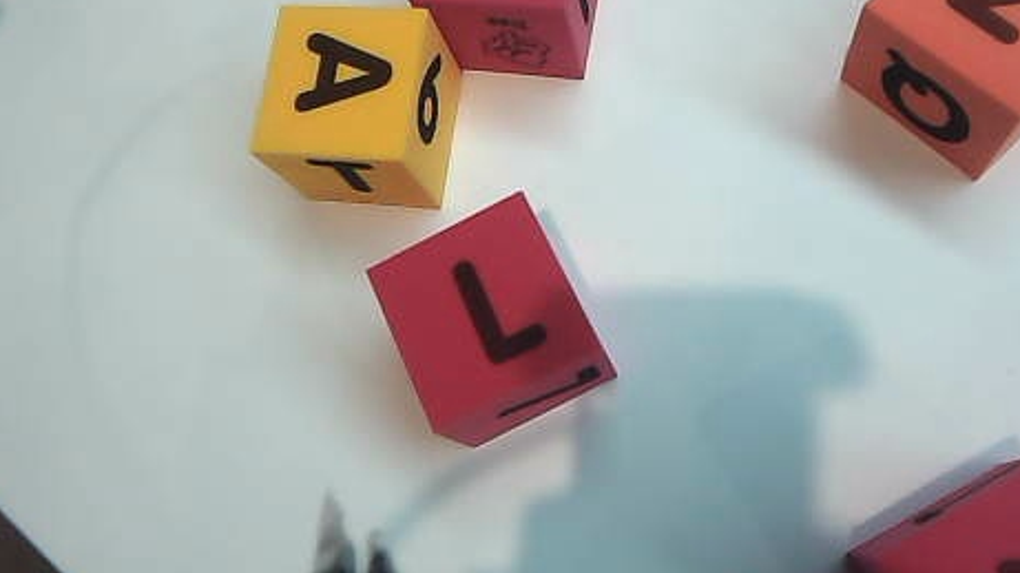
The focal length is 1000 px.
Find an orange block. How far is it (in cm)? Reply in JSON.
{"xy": [979, 32], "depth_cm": 26.7}
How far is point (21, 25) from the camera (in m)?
0.409
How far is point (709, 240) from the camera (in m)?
0.317
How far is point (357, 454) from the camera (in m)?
0.321
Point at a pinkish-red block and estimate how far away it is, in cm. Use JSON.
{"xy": [492, 330], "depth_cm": 27.2}
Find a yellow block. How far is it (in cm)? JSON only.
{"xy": [355, 124], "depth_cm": 30.2}
